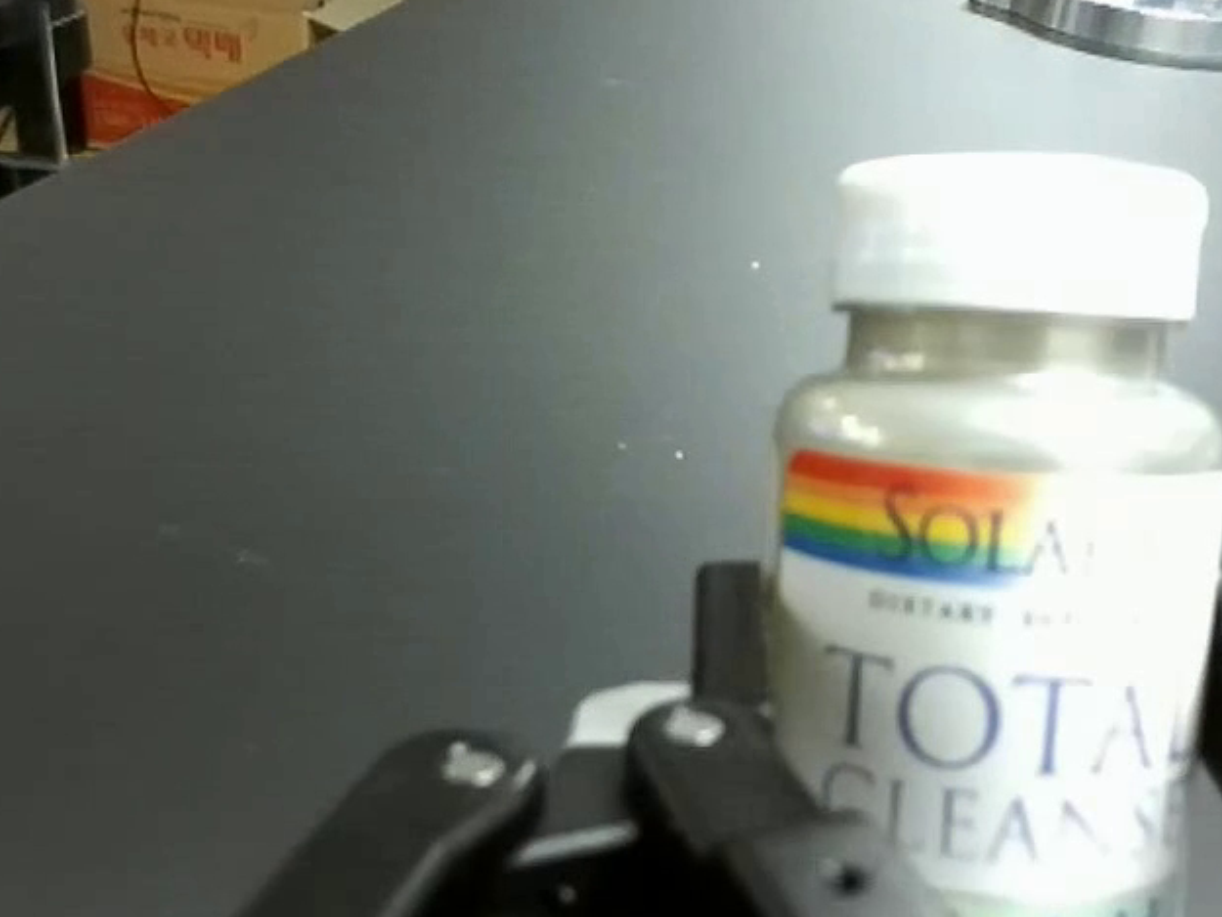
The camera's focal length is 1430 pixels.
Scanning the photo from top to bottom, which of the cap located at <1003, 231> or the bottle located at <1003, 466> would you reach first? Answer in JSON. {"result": "the cap"}
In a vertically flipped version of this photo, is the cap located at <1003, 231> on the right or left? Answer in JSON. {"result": "right"}
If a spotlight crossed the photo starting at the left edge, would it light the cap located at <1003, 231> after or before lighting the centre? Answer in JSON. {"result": "after"}
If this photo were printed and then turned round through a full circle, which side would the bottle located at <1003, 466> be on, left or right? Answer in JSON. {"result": "right"}
